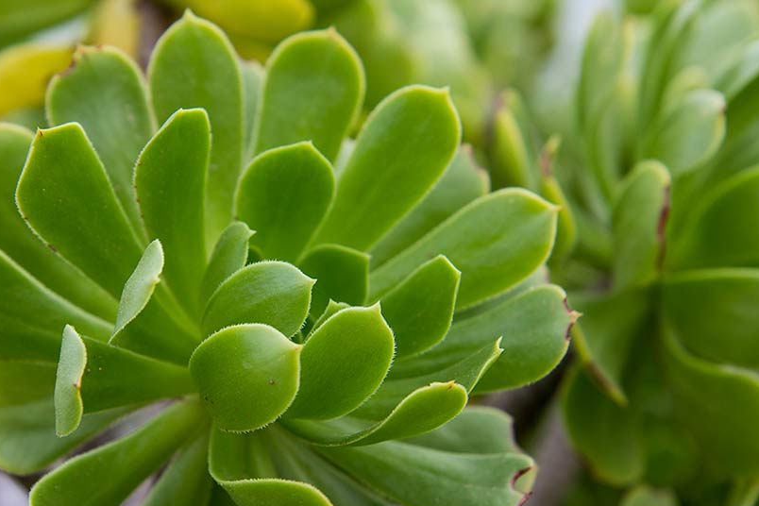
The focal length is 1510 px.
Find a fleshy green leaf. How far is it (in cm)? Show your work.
Location: (210, 89)
Endpoints: (188, 13), (213, 242)
Span in the image = √((213 − 188)² + (242 − 13)²) = 230 px
Physical span ≈ 6.3 cm
Depth = focal length × physical span / span in the image = 1510 × 6.3 / 230 = 41.4 cm
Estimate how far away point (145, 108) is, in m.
0.41
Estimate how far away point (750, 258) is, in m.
0.45
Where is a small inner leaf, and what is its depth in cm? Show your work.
Location: (246, 375)
Endpoints: (203, 401), (297, 344)
Span in the image = √((297 − 203)² + (401 − 344)²) = 110 px
Physical span ≈ 2.6 cm
Depth = focal length × physical span / span in the image = 1510 × 2.6 / 110 = 35.7 cm
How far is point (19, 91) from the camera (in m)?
0.52
